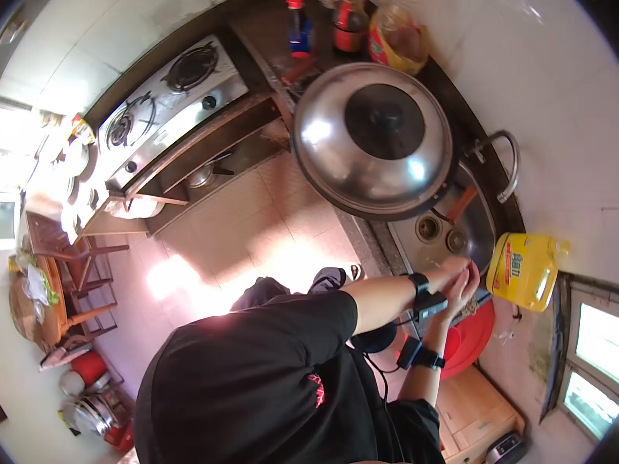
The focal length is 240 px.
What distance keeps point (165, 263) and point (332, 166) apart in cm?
153.3

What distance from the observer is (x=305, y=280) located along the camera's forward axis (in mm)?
1400

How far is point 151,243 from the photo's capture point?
58.70 inches

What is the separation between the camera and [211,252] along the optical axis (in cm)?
148.0

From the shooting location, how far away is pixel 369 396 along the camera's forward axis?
28.5 cm

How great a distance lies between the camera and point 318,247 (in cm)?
143.5

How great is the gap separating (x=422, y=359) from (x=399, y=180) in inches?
16.64

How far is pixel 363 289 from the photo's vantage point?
14.49 inches

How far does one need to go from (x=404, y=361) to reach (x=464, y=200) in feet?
1.247

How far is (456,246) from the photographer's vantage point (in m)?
0.754

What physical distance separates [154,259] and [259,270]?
867mm

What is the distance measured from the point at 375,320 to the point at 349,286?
7.4 cm

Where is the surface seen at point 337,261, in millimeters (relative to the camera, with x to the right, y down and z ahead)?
(164, 175, 1400)

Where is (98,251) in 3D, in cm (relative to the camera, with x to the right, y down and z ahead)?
(-207.9, 18.0, 165.2)

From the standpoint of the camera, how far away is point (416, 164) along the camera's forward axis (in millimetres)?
548

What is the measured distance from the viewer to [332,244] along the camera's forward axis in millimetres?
1433

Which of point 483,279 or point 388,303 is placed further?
point 483,279

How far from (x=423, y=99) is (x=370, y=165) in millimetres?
222

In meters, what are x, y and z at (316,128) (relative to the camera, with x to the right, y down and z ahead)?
(0.018, -0.245, 0.526)
